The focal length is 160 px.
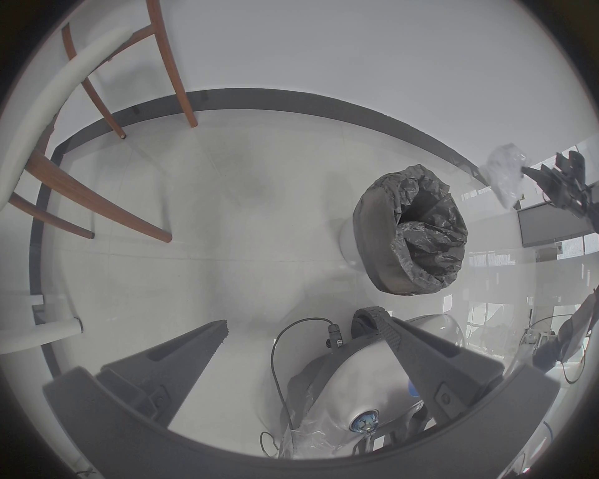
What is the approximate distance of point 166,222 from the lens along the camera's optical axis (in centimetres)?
37.2

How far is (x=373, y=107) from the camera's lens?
17.64 inches

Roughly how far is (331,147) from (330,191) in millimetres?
173

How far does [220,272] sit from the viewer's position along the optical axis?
387 millimetres

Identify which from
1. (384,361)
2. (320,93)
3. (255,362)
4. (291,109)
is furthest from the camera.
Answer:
(291,109)

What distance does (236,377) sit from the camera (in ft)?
1.144

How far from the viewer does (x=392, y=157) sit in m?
0.552

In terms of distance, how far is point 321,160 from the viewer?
485mm

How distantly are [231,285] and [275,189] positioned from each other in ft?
0.942

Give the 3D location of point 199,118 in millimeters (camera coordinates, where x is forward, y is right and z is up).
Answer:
(427, -355, 432)

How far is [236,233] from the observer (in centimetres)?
40.8

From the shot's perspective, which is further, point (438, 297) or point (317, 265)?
point (438, 297)

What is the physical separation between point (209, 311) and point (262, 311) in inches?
5.56

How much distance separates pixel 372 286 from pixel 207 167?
0.612m

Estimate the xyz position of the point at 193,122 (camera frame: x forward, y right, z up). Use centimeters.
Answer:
(40.3, -35.3, 39.6)

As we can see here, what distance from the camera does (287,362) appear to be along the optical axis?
1.249 feet

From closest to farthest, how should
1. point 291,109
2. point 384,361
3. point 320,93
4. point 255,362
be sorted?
point 384,361 → point 255,362 → point 320,93 → point 291,109

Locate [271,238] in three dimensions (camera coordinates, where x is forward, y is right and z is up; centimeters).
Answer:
(42.3, -7.2, 0.6)

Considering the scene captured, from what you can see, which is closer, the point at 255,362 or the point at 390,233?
the point at 390,233

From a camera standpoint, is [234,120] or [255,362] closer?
[255,362]

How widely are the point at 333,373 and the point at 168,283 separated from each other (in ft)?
1.454

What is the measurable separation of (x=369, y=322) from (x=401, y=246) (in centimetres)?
23.7

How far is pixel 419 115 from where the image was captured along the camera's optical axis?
42.9 cm
